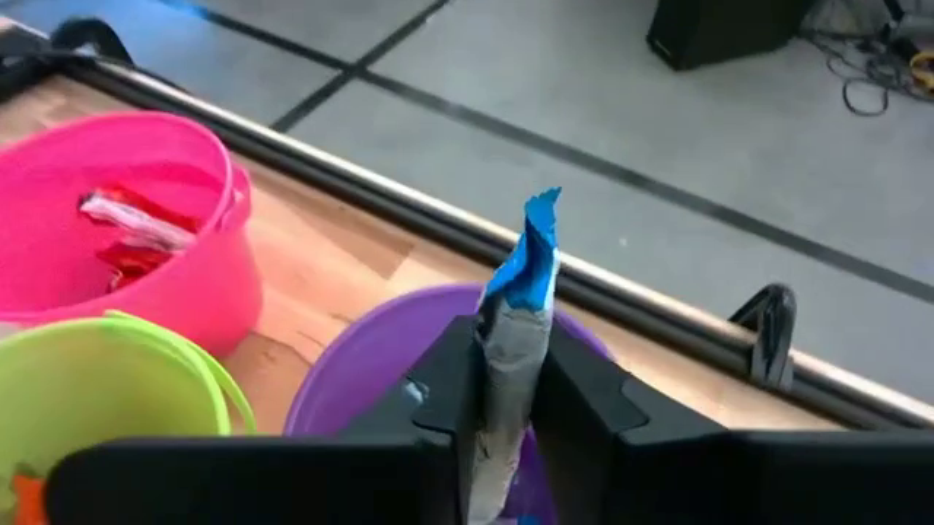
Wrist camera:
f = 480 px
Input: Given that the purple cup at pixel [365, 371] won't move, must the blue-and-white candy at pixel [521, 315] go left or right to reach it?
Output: left
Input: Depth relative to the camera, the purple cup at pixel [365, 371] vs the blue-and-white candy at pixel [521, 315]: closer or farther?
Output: farther
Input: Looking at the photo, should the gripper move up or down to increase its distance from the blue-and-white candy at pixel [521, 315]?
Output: down
